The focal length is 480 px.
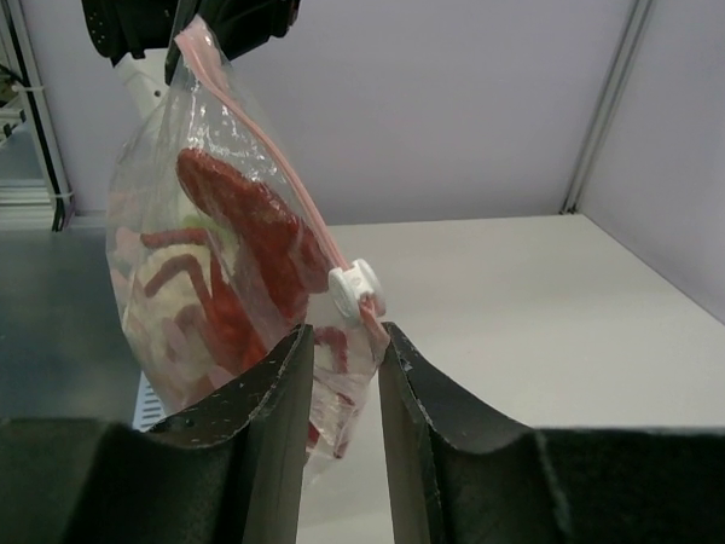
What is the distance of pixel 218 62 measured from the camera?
18.7 centimetres

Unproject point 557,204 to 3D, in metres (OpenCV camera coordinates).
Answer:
(0.444, -0.153, 1.078)

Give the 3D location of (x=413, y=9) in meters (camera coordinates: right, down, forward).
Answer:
(0.084, -0.430, 0.768)

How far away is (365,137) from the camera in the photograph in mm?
874

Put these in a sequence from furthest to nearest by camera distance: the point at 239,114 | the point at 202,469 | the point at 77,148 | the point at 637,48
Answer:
the point at 637,48, the point at 77,148, the point at 239,114, the point at 202,469

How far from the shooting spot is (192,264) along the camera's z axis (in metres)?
0.236

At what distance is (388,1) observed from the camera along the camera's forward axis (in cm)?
75.3

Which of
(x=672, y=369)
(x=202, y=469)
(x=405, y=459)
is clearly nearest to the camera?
(x=202, y=469)

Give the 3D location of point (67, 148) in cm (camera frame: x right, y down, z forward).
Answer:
(-48.4, -20.3, 76.0)

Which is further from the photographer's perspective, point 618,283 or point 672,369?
point 618,283

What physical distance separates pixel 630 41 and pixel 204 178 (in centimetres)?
96.0

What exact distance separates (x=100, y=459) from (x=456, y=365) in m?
0.598

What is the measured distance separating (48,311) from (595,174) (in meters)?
1.023

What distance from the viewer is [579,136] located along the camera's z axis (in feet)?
3.234

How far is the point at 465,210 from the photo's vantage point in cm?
102.4

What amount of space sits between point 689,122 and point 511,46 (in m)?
0.323

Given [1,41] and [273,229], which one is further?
[1,41]

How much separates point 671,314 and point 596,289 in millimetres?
113

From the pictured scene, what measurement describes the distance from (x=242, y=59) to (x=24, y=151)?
1.988 ft

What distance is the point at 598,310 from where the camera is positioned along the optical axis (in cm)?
73.5

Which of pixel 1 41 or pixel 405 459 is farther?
pixel 1 41

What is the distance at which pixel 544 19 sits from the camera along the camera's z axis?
828mm

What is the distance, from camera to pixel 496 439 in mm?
66
